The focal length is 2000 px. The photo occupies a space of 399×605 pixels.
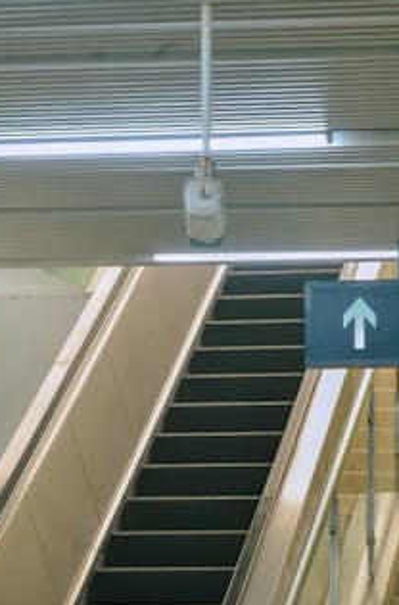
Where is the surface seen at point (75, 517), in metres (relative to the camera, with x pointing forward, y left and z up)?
(11.72, 0.73, -1.26)

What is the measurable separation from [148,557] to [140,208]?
382 cm

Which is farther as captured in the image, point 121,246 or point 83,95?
point 121,246

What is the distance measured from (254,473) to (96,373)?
117 cm

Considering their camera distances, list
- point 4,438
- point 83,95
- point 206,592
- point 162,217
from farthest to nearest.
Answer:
point 4,438, point 206,592, point 162,217, point 83,95

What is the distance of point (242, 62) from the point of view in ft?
21.7

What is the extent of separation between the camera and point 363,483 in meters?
11.3

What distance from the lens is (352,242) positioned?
31.2 feet

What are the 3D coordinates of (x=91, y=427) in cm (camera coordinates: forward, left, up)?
(1217, 66, -76)

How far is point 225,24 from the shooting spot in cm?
617

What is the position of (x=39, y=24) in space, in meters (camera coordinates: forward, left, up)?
(6.23, 0.49, 0.85)

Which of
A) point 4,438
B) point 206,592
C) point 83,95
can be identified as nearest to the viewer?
point 83,95

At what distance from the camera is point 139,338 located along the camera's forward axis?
13223mm

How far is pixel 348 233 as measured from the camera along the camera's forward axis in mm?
9304

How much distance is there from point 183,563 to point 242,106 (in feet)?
17.2

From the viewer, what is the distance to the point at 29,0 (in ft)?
19.7

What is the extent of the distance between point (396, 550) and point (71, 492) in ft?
6.36

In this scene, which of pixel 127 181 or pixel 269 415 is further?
pixel 269 415

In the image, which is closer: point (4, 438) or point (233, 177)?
point (233, 177)

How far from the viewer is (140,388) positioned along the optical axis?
43.1ft

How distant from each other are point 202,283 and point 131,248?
5.03 m

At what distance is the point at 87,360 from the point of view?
12511 mm

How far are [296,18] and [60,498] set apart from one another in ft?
19.0
